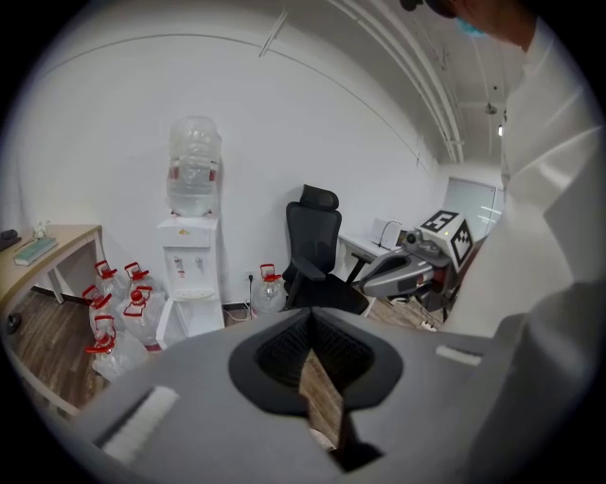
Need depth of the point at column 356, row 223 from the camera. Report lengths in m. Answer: 1.504 meters
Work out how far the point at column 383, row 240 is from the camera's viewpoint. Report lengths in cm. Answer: 126.9 centimeters
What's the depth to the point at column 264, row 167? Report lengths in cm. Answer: 90.8 centimeters
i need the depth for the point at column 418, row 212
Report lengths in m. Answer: 2.253 meters
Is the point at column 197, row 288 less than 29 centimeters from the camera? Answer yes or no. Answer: No
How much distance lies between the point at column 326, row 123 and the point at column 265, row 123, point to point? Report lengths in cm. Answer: 51.6 centimeters
